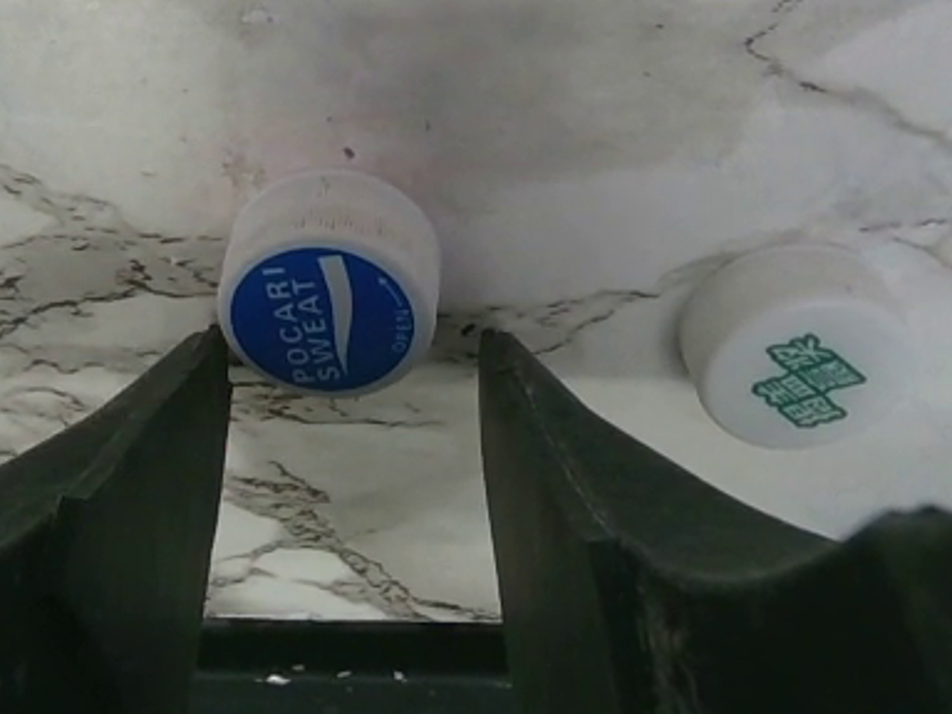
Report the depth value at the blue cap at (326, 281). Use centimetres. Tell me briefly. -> From where the picture was taken, the blue cap at (326, 281) is about 12.6 cm away.
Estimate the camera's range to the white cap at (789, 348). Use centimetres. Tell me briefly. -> Looking through the camera, the white cap at (789, 348) is about 13.3 cm away.
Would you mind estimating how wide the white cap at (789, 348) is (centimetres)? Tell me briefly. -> To grasp the white cap at (789, 348), the gripper must open about 2.9 cm.
